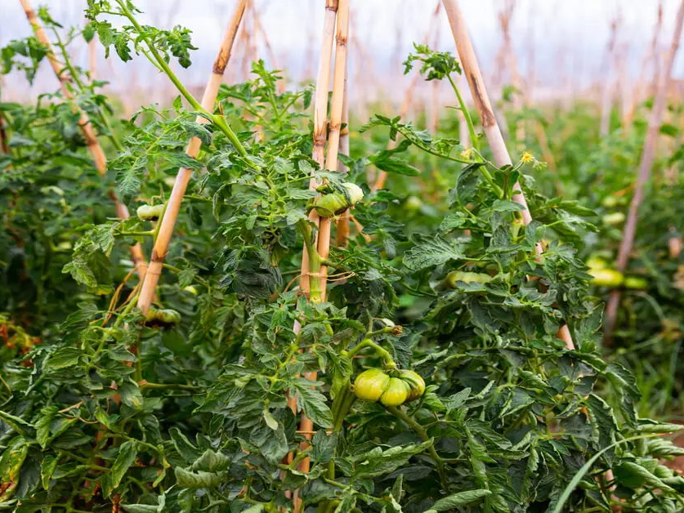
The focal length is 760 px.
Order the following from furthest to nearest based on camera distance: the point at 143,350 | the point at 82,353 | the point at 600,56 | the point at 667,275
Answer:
the point at 600,56 > the point at 667,275 > the point at 143,350 > the point at 82,353

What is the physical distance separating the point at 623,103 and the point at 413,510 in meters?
4.71

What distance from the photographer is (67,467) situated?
148cm

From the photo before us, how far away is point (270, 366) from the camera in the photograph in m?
1.20

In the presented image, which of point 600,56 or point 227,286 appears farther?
point 600,56

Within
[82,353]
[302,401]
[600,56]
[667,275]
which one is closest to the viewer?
[302,401]

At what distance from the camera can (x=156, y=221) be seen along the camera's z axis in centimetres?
159

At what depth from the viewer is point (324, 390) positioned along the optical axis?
5.42ft

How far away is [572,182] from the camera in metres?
3.51

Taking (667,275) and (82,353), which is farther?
(667,275)

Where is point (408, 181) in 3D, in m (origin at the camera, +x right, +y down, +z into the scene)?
(0.33, -0.37, 3.72)

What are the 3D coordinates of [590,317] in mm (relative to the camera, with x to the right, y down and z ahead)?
(508, 125, 1515)

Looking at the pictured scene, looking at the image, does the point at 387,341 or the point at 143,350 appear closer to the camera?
the point at 387,341

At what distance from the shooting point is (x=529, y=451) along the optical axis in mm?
1378

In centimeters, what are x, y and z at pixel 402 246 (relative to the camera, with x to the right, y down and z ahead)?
(14, -2, 180)

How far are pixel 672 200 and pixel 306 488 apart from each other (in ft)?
7.71

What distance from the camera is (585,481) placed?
1454 mm

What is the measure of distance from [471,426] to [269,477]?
0.34 metres

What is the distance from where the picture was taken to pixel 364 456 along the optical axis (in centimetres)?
122

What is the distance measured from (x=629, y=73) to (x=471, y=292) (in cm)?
511

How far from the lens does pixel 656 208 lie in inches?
120

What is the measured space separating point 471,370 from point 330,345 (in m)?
0.41

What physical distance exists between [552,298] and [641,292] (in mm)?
1666
